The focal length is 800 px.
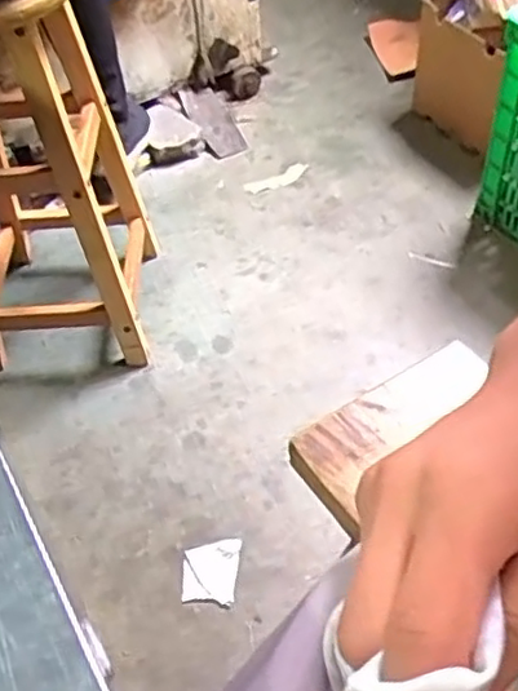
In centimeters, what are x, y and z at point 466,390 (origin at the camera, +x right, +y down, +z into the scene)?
(15.7, 3.4, 61.0)

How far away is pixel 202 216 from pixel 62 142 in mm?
569

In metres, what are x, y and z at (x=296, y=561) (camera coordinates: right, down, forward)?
(0.052, 0.299, 1.103)

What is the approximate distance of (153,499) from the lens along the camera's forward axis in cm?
116.8

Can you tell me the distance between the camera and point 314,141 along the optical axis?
1.69m

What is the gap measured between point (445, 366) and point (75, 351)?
0.85 m

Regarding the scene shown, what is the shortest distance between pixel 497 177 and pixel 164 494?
2.652ft

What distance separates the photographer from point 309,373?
1306 mm

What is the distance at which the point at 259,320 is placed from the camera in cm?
138.5

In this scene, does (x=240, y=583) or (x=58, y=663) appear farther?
(x=240, y=583)

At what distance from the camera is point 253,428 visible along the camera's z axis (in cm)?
124.0

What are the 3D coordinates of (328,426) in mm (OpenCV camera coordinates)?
(51, 60, 585)

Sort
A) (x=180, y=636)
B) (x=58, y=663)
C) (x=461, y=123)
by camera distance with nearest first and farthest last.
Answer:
(x=58, y=663)
(x=180, y=636)
(x=461, y=123)

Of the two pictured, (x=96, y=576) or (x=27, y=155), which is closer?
(x=96, y=576)

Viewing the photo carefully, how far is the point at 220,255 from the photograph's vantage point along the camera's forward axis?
1503 mm

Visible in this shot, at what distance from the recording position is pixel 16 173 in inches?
42.89

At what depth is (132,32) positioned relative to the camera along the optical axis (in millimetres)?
1582

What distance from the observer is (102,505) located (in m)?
1.16

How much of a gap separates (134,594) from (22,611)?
827 millimetres

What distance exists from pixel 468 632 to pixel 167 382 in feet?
3.67

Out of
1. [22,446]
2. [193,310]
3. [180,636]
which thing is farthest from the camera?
[193,310]

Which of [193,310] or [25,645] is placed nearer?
[25,645]

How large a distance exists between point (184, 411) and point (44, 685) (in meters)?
1.01
